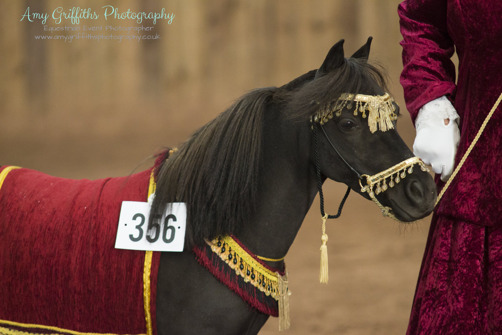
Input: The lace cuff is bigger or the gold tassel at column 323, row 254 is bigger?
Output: The gold tassel.
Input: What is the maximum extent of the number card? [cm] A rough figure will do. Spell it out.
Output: Fifteen centimetres.
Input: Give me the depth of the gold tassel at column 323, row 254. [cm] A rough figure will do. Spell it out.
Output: One hundred thirty-seven centimetres.
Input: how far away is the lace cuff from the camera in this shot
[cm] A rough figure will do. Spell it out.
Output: One hundred eighteen centimetres.
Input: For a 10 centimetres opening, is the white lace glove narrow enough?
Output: Yep.
